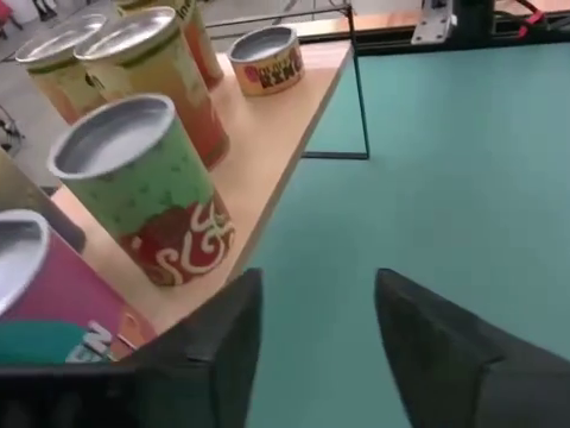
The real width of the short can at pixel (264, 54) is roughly 2.3 inches.
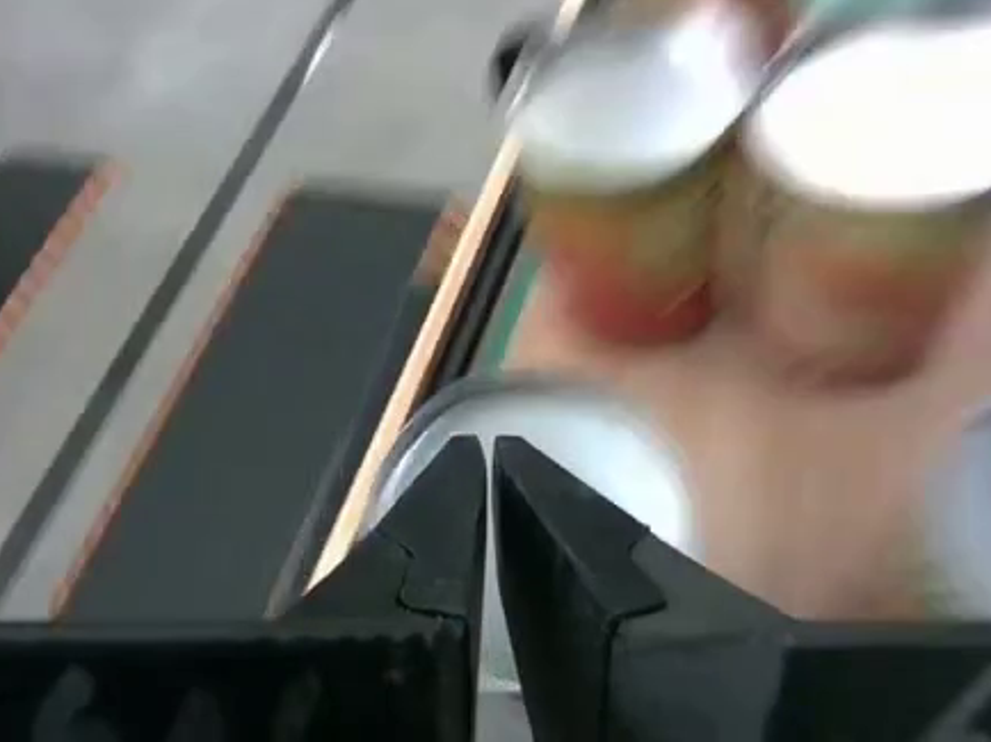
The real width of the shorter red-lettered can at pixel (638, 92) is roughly 2.3 inches.
